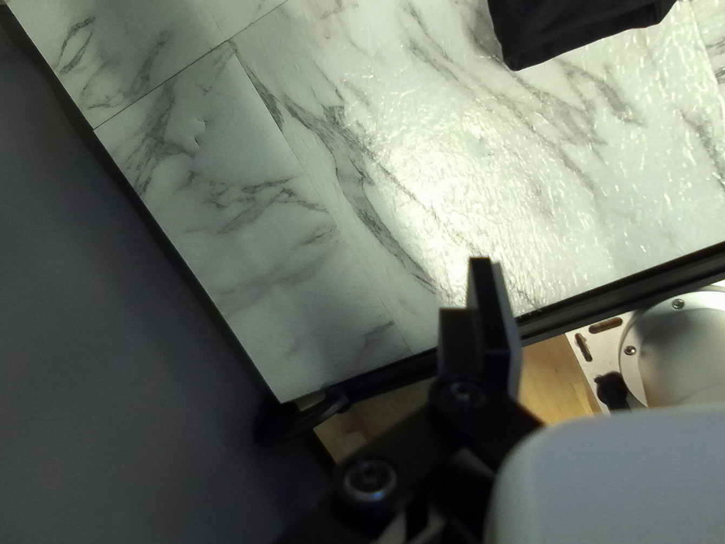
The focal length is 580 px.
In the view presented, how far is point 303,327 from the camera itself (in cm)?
56.6

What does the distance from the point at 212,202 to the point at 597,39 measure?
34.1 cm

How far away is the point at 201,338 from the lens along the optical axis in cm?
57.9

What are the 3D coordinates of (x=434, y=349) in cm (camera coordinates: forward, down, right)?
(53.4, 7.1, 6.7)

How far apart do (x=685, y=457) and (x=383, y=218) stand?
0.436 meters

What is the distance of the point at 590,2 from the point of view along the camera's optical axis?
37.2 cm

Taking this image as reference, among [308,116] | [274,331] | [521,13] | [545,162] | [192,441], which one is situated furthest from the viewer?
[274,331]

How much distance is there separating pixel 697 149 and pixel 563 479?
41.7cm

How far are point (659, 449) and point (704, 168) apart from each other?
0.412m

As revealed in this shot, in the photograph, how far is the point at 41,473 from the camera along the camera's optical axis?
42.0cm

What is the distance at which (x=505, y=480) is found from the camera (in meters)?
0.072

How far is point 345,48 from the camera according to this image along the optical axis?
0.450 m

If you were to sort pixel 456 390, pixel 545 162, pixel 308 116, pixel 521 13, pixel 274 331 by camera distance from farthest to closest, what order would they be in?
pixel 274 331
pixel 308 116
pixel 545 162
pixel 521 13
pixel 456 390

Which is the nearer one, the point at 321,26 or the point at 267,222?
the point at 321,26

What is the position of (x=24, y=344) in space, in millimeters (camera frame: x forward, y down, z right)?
(445, 53, -241)

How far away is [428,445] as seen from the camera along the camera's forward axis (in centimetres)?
9.8

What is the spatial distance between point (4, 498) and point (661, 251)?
493 mm

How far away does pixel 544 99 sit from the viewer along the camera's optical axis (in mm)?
423

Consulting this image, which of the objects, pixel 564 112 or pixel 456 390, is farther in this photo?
pixel 564 112

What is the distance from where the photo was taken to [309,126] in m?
0.484

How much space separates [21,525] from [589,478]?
0.437m

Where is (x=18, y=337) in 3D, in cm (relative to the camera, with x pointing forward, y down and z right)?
(44.3, 4.7, -24.4)

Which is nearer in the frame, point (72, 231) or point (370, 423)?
point (72, 231)
